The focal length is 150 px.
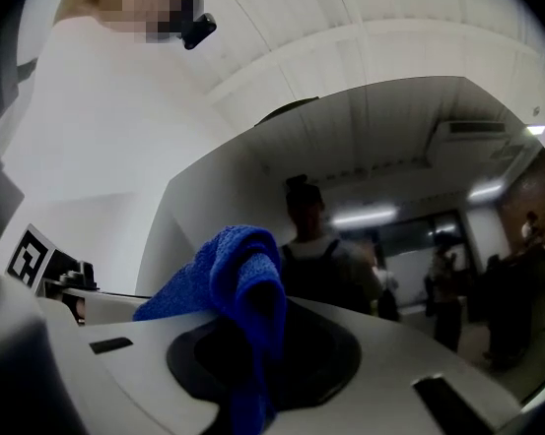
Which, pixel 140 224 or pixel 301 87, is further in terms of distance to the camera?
pixel 301 87

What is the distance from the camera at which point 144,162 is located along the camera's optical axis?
0.586m

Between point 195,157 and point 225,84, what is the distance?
2.688 feet

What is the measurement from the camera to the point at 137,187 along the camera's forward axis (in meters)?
0.541

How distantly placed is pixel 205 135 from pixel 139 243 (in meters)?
0.951

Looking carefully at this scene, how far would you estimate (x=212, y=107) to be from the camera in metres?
1.180

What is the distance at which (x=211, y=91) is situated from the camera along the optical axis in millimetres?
1086

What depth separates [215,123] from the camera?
1.192 m

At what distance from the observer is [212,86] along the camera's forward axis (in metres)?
1.111

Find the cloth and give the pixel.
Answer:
(238, 290)

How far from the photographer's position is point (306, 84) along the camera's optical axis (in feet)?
3.711

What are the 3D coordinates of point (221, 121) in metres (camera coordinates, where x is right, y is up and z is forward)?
(-0.501, 0.950, 1.273)

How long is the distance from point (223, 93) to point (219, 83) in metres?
0.127

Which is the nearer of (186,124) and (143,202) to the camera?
(143,202)

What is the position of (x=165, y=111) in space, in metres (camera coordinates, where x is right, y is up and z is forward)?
(-0.704, 0.702, 0.725)

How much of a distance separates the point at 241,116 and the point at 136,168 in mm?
1300

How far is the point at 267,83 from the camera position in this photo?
3.728 ft

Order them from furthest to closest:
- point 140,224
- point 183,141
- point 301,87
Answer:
1. point 301,87
2. point 183,141
3. point 140,224
